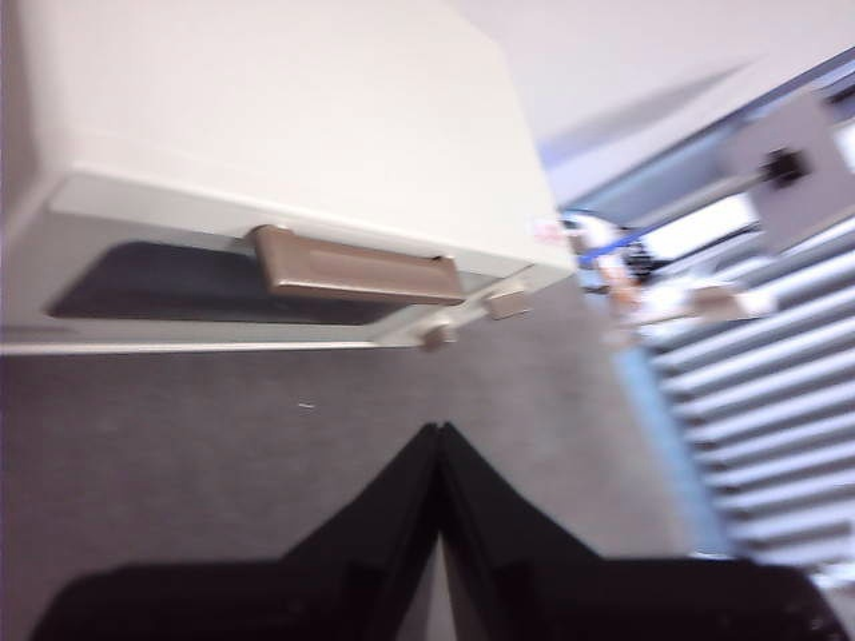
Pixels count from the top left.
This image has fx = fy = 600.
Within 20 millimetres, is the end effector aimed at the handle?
no
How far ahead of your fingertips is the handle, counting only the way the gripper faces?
143 millimetres
